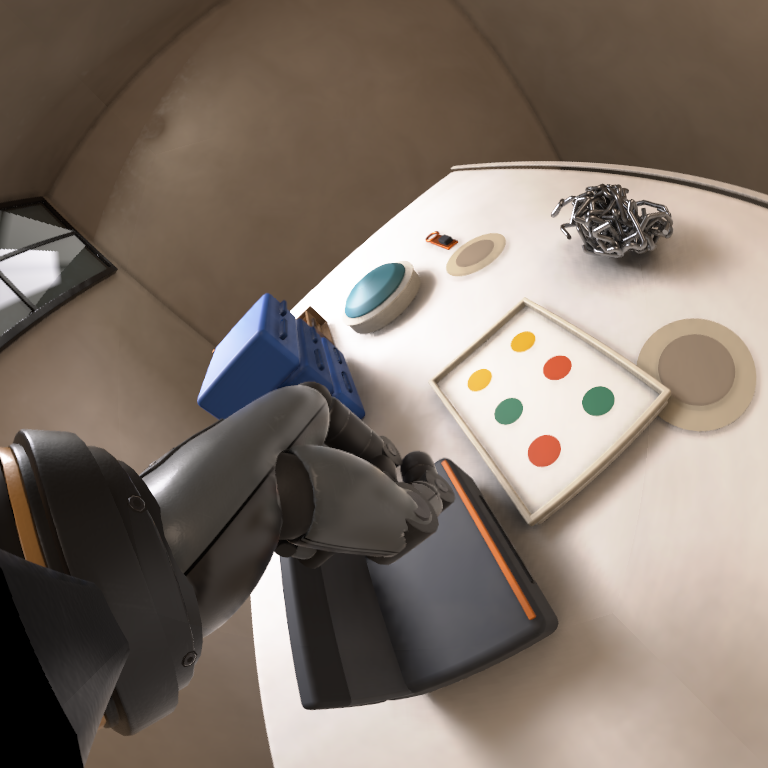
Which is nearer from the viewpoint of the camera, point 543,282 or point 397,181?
point 543,282

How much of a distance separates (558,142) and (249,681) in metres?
3.27

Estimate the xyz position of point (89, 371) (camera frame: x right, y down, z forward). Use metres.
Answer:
(-1.158, -0.049, 0.979)

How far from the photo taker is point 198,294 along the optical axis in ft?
5.95

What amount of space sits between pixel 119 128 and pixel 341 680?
2.42m

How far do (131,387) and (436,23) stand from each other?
2.65 metres

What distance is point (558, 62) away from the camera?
112.0cm

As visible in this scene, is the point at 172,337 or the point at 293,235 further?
the point at 293,235

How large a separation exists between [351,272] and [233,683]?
1.22 m

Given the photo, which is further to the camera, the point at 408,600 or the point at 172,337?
the point at 172,337

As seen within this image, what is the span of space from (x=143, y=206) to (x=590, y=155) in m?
2.82

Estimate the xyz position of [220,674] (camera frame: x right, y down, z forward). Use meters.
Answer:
(-0.468, 0.832, 0.636)

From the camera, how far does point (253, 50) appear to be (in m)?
1.13

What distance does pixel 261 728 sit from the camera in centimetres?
56.1

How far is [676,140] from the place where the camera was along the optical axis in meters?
0.93

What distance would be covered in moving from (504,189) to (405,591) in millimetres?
700

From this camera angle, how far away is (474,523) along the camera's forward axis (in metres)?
0.20

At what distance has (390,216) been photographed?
1.90m

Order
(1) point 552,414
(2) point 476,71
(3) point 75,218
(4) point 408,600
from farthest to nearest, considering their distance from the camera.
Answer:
(2) point 476,71, (3) point 75,218, (1) point 552,414, (4) point 408,600

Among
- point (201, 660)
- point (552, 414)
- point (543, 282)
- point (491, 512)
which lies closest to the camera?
point (491, 512)

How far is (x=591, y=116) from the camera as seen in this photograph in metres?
1.31

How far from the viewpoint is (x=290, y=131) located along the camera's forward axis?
147.4 centimetres

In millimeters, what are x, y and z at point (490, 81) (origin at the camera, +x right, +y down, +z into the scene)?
(697, -1979, 1513)
